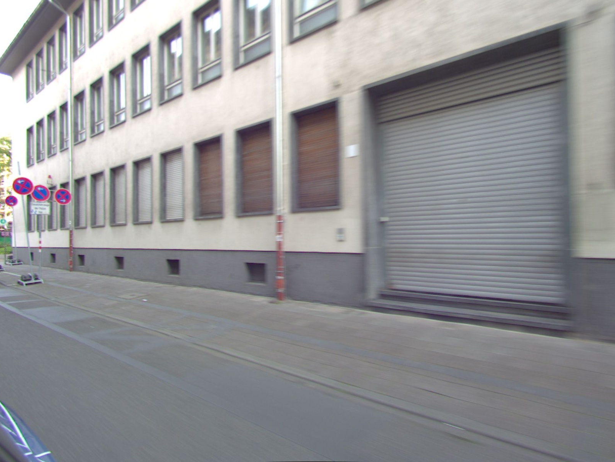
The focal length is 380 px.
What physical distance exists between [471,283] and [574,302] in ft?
4.41

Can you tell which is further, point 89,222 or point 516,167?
point 89,222

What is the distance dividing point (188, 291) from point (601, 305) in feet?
28.7

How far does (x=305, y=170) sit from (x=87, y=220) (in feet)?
37.5

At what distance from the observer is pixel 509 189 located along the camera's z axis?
553cm

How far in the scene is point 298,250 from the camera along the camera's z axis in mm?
7786

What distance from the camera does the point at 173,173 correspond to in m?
11.4

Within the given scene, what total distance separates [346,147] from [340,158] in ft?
1.08

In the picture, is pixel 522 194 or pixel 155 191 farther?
pixel 155 191

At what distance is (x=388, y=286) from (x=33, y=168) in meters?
21.3

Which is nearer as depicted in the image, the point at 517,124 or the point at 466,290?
the point at 517,124

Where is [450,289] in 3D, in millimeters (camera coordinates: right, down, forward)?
(2297, 913, 6094)

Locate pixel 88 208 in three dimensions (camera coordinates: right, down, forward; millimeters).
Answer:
(-8657, -847, 15360)

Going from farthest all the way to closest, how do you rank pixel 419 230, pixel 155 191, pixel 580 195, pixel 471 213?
pixel 155 191 → pixel 419 230 → pixel 471 213 → pixel 580 195

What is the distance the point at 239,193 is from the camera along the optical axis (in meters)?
9.21

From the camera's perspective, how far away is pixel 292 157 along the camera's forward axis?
7974 millimetres

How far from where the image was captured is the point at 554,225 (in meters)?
5.18

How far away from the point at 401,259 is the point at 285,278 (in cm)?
254

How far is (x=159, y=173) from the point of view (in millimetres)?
11557

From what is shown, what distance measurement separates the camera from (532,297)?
211 inches

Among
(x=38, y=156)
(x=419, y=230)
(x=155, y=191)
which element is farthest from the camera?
(x=38, y=156)

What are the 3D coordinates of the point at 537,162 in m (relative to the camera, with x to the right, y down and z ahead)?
(3.24, -0.94, 5.32)

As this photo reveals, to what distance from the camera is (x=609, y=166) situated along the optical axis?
4479mm
